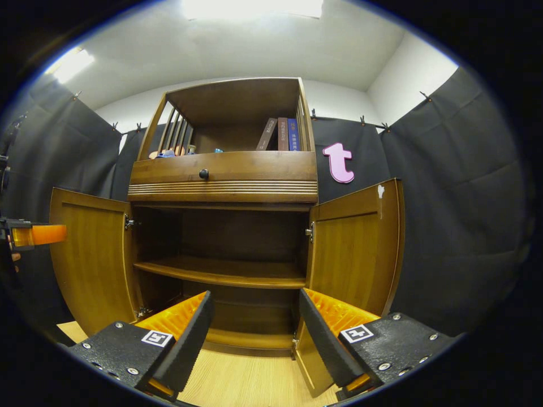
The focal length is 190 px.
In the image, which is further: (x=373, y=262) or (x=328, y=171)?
(x=328, y=171)

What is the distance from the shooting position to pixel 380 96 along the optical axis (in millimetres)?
1565

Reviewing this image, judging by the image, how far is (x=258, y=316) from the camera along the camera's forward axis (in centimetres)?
67.0

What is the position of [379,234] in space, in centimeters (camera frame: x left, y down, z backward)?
(-11.9, 3.7, -16.9)

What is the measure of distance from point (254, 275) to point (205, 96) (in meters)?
0.851

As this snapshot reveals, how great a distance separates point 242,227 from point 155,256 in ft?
1.368

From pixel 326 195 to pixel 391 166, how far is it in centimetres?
56.9

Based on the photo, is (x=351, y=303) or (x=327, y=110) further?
(x=327, y=110)

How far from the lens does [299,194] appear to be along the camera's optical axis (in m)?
0.417

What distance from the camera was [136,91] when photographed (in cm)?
157.6

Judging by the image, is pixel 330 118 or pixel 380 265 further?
pixel 330 118

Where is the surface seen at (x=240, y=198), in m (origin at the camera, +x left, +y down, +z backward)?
(0.072, -0.014, -0.416)

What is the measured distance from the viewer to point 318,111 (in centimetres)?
173.5

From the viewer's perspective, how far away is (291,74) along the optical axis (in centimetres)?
179.7

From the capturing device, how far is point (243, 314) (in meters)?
0.684

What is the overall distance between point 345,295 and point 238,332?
543 mm

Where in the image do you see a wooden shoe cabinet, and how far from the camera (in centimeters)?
(223,181), 42.7 centimeters

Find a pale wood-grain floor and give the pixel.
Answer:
[251,384]

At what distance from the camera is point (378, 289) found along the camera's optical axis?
5.92 inches
